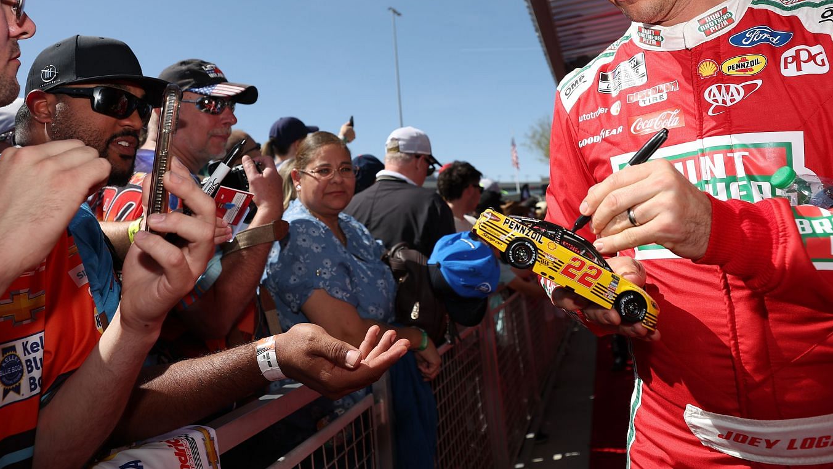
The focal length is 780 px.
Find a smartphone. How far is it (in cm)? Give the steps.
Pixel: (163, 151)
Opposite edges: (149, 230), (173, 84)
Apparent size = sqrt((173 - 149)^2 + (230 - 84)^2) = 148 px
Real size ≈ 15.6 cm
Depth = focal length * real size / apparent size = 780 * 15.6 / 148 = 82.2 cm
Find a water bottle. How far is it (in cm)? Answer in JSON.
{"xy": [814, 190], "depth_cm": 87.8}
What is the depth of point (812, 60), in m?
0.92
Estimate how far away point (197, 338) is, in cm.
143.6
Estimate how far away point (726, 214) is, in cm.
72.2
